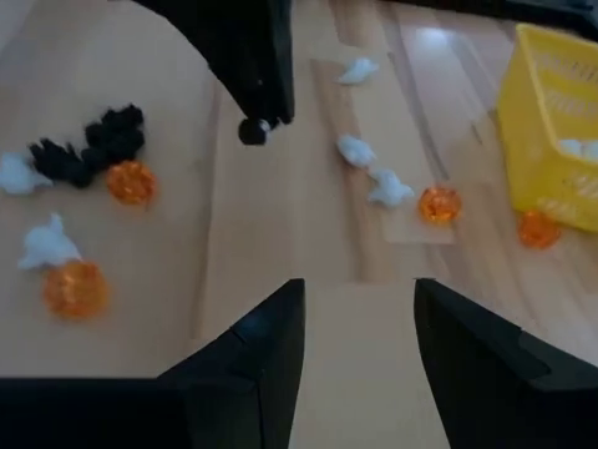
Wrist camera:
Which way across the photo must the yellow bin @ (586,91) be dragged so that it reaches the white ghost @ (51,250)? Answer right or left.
left
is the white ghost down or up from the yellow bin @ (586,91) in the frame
down
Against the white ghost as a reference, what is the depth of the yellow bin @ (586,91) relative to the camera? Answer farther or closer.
farther
